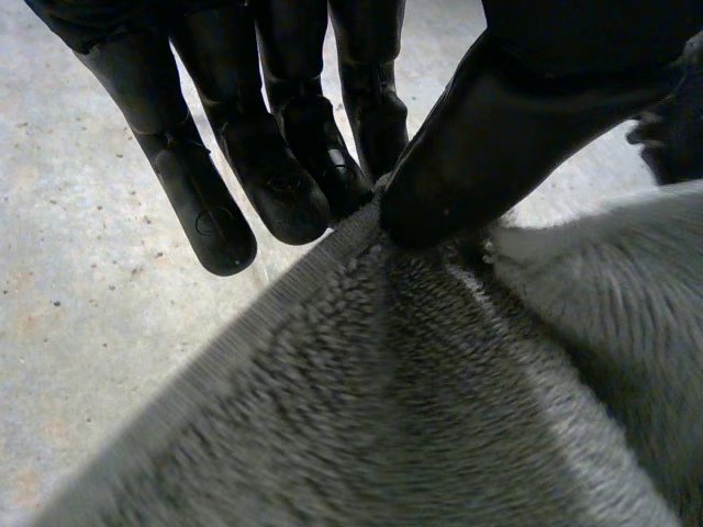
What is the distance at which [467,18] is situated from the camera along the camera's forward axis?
1155 millimetres

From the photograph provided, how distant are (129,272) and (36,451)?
9.55 inches

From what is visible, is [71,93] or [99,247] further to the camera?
[71,93]

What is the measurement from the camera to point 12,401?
50.3cm

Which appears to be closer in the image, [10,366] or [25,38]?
[10,366]

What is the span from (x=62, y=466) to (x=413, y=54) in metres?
1.03

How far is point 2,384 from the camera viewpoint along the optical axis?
50.8 cm

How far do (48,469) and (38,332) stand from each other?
168mm

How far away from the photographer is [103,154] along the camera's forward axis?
2.275 feet

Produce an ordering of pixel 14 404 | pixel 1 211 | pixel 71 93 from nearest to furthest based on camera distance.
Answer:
1. pixel 14 404
2. pixel 1 211
3. pixel 71 93

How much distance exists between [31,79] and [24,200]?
252 millimetres

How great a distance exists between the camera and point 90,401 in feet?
1.73

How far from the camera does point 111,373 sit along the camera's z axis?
0.55m

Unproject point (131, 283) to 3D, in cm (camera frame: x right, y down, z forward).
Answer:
(-31.3, 2.4, 60.8)

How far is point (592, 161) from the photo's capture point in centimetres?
92.1

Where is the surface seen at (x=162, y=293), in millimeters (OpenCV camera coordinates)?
(-272, 38, 614)

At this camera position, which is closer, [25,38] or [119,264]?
[119,264]

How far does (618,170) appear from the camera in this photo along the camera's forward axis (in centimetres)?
93.1

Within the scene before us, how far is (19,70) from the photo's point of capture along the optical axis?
72.5cm

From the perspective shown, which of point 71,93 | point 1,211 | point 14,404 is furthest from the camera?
point 71,93

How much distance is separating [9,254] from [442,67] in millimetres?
926

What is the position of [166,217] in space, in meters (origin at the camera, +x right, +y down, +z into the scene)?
(-0.291, -0.077, 0.671)

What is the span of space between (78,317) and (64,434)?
0.15 meters
